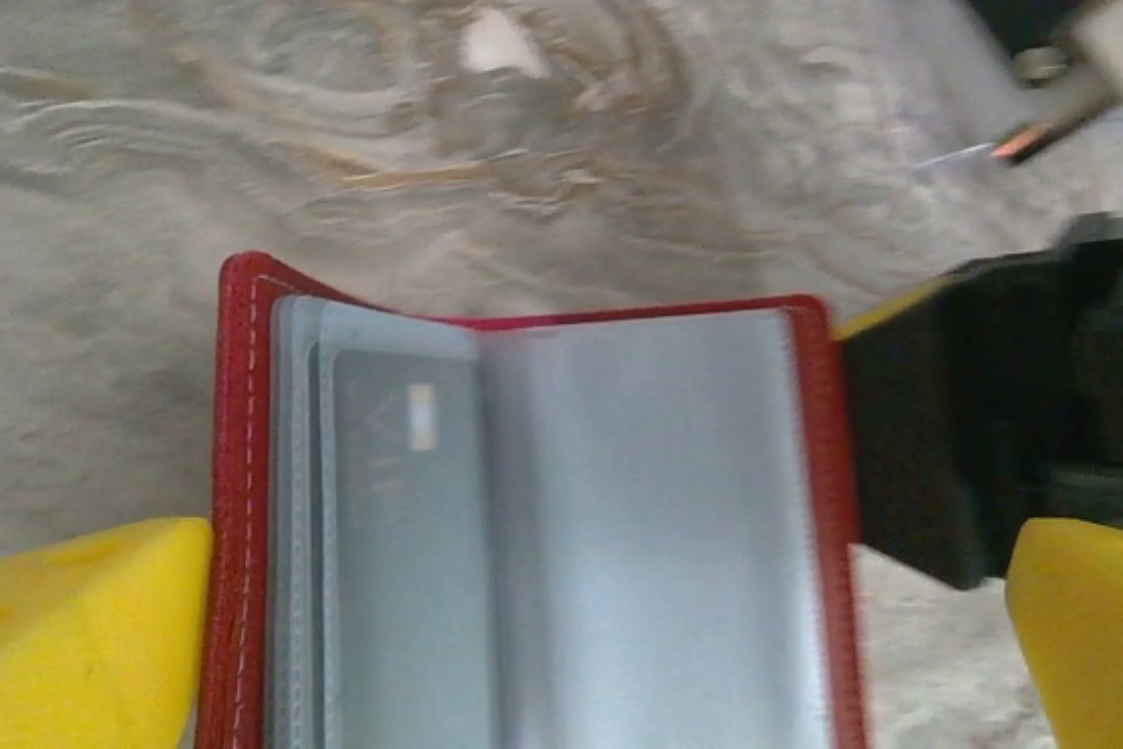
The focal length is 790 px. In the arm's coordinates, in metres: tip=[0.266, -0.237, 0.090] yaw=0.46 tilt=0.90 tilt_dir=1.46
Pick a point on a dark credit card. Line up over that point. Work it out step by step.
Dark credit card: at (383, 570)
Where the gripper would land: (434, 540)
Offset right in the picture ≈ -0.012 m
Offset up in the picture ≈ -0.004 m
Picture right, in the arm's axes = (cos(yaw), sin(yaw)) = (cos(0.46), sin(0.46)) = (0.896, 0.444)
Picture up, in the arm's axes = (-sin(yaw), cos(yaw)) = (-0.444, 0.896)
Move = offset right · picture right + offset up · picture up = -0.012 · (0.896, 0.444) + (-0.004) · (-0.444, 0.896) = (-0.009, -0.009) m
New position = tip + move = (0.266, -0.237) + (-0.009, -0.009) = (0.257, -0.246) m
Distance to move = √((-0.009)² + (-0.009)²) = 0.013 m
Lined up before moving (within 0.02 m)? 0.013 < 0.02, so yes
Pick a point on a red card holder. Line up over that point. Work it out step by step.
Red card holder: at (536, 548)
Where the gripper would land: (434, 540)
Offset right in the picture ≈ 0.026 m
Offset up in the picture ≈ -0.003 m
Picture right, in the arm's axes = (cos(yaw), sin(yaw)) = (cos(0.46), sin(0.46)) = (0.896, 0.444)
Picture up, in the arm's axes = (-sin(yaw), cos(yaw)) = (-0.444, 0.896)
Move = offset right · picture right + offset up · picture up = 0.026 · (0.896, 0.444) + (-0.003) · (-0.444, 0.896) = (0.025, 0.009) m
New position = tip + move = (0.266, -0.237) + (0.025, 0.009) = (0.291, -0.228) m
Distance to move = √(0.025² + 0.009²) = 0.027 m
Lined up before moving (within 0.02 m)? 0.027 ≥ 0.02, so no
